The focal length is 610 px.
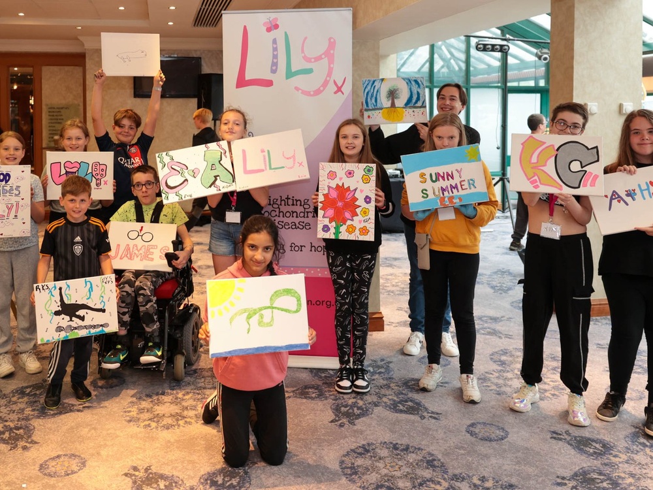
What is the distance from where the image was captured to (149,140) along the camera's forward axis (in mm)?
3791

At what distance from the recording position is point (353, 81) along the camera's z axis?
15.7 feet

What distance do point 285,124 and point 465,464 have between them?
6.62ft

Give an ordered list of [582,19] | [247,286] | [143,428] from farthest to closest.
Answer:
[582,19] → [143,428] → [247,286]

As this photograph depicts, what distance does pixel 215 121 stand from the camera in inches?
392

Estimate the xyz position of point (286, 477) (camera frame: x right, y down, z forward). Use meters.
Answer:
(-0.15, 0.88, 2.31)

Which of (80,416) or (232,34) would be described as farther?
(232,34)

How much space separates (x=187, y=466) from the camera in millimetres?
2383

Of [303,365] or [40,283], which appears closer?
[40,283]

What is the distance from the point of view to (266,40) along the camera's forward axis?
134 inches

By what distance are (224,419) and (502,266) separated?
184 inches

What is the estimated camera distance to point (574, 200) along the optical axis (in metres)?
2.62

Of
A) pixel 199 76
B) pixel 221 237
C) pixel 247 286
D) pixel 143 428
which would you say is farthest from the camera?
pixel 199 76

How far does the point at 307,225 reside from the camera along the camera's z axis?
349cm

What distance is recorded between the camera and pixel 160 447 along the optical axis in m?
2.54

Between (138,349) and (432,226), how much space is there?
1.69 m

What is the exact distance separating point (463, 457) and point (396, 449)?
10.7 inches

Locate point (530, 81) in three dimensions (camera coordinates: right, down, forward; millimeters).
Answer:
(3942, -3147, 11773)

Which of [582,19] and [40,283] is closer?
[40,283]

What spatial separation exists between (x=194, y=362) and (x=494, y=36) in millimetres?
10205

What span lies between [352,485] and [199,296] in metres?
3.01

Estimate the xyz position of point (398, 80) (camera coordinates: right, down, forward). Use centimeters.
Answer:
(42, -96, 354)

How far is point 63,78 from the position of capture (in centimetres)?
1076
